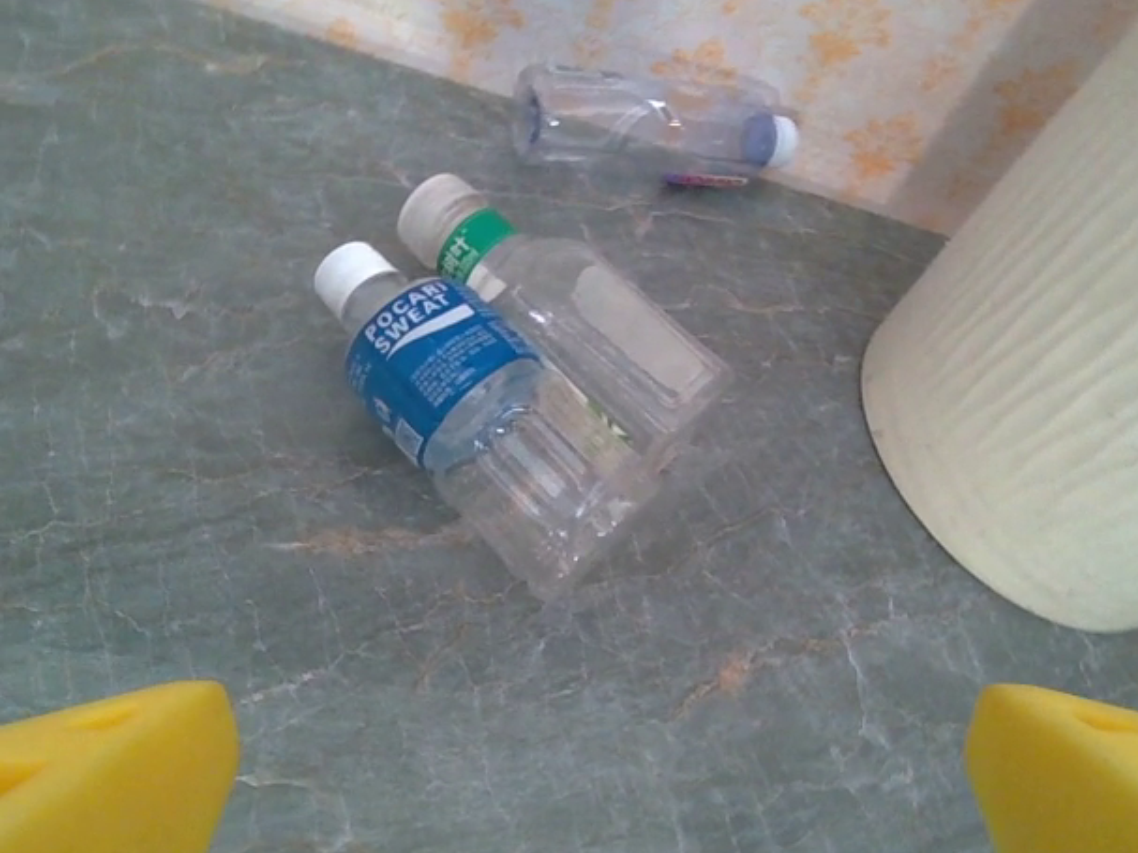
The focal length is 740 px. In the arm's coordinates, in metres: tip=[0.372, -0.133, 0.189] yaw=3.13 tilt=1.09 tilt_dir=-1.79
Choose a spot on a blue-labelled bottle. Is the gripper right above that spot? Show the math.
Blue-labelled bottle: at (510, 443)
Spot straight below the gripper: (403, 850)
Offset right in the picture ≈ 0.013 m
Offset up in the picture ≈ 0.120 m
Picture right, in the arm's axes = (cos(yaw), sin(yaw)) = (cos(3.13), sin(3.13)) = (-1.000, 0.012)
Picture up, in the arm's axes = (-sin(yaw), cos(yaw)) = (-0.012, -1.000)
Move = offset right · picture right + offset up · picture up = 0.013 · (-1.000, 0.012) + 0.120 · (-0.012, -1.000) = (-0.014, -0.120) m
Target = tip + move = (0.372, -0.133) + (-0.014, -0.120) = (0.358, -0.253) m
Distance to move = √((-0.014)² + (-0.120)²) = 0.121 m
Lined up (within 0.02 m)? 0.121 ≥ 0.02, so no
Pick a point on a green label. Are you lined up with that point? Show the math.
Green label: at (484, 227)
Spot straight below the gripper: (403, 850)
Offset right in the picture ≈ -0.005 m, ignoring height (the point only appears right of the landing spot because of the viewpoint)
Offset up in the picture ≈ 0.234 m
Picture right, in the arm's axes = (cos(yaw), sin(yaw)) = (cos(3.13), sin(3.13)) = (-1.000, 0.012)
Picture up, in the arm's axes = (-sin(yaw), cos(yaw)) = (-0.012, -1.000)
Move = offset right · picture right + offset up · picture up = -0.005 · (-1.000, 0.012) + 0.234 · (-0.012, -1.000) = (0.002, -0.234) m
Target = tip + move = (0.372, -0.133) + (0.002, -0.234) = (0.374, -0.367) m
Distance to move = √(0.002² + (-0.234)²) = 0.234 m
Lined up (within 0.02 m)? 0.234 ≥ 0.02, so no
